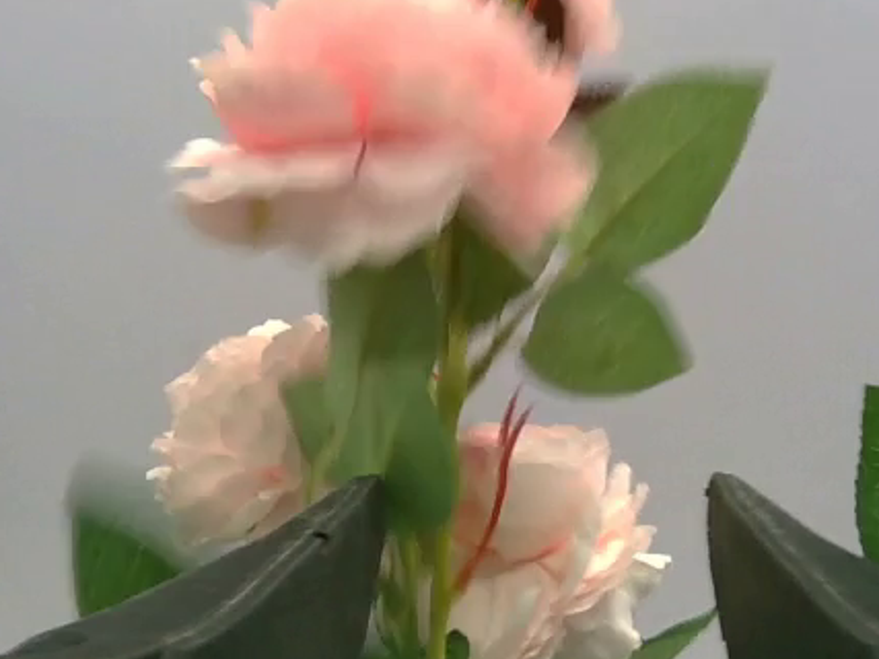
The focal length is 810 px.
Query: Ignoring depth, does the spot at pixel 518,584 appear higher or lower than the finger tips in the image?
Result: Lower.
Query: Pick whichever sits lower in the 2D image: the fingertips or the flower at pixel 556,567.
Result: The flower at pixel 556,567.
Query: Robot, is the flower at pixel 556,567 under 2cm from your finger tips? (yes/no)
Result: No.
